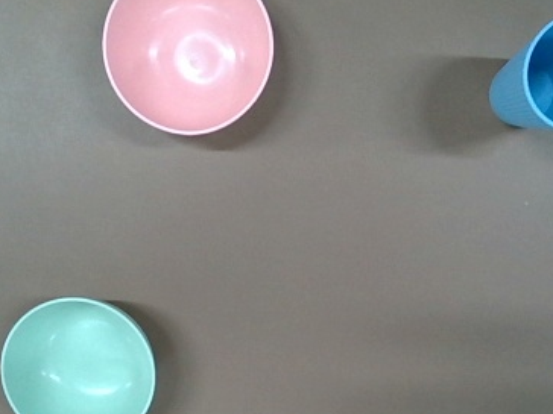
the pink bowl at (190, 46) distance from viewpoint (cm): 51.9
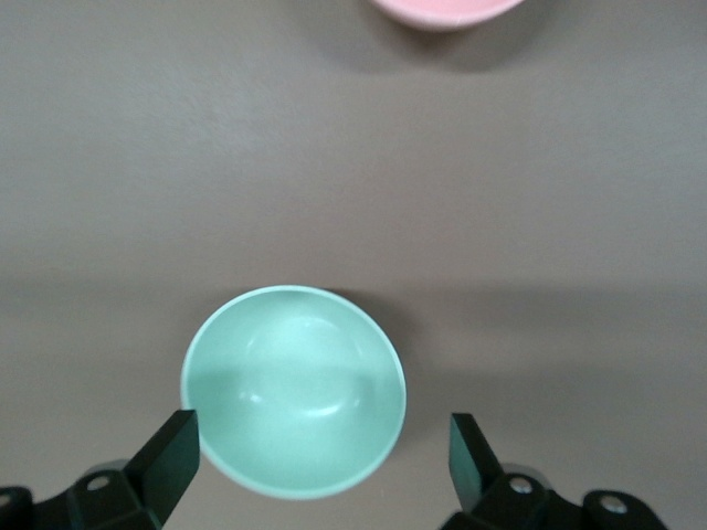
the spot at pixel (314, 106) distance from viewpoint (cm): 28.1
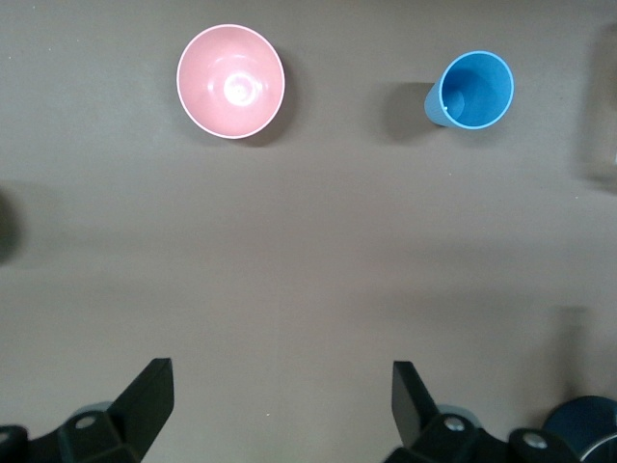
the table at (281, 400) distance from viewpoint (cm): 60.0
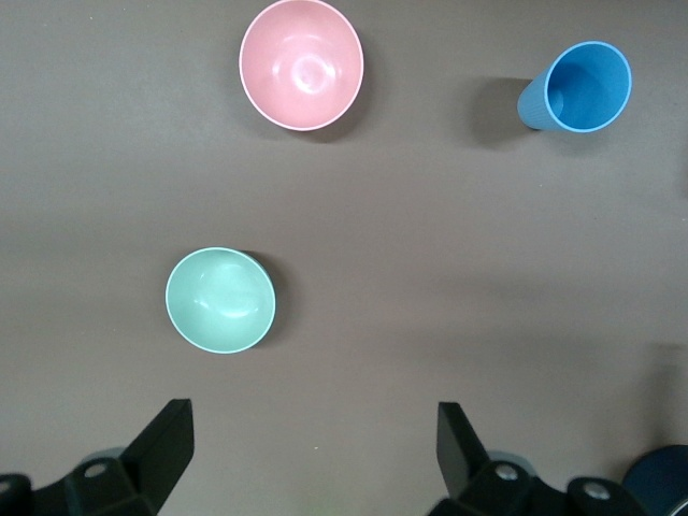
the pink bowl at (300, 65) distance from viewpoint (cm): 48.9
